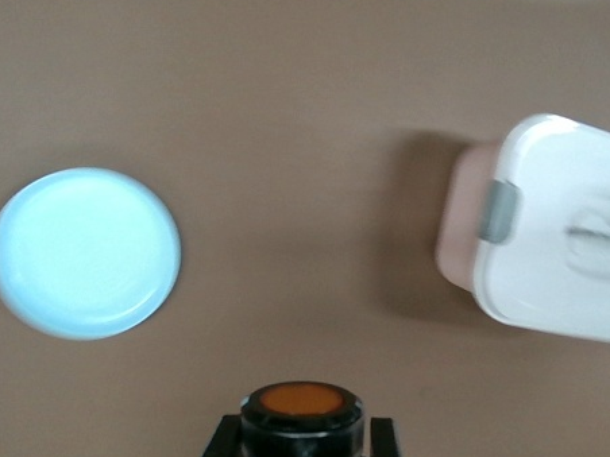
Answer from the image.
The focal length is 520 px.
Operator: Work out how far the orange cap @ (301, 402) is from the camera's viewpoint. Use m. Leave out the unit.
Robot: 0.153
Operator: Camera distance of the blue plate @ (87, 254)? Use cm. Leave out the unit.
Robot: 59.5
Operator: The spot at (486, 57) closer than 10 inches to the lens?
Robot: No
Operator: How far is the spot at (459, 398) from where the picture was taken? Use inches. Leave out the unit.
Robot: 29.2
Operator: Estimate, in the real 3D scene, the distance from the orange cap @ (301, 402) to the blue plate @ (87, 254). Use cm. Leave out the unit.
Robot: 50.3
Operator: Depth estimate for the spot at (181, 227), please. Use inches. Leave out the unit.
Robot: 24.5
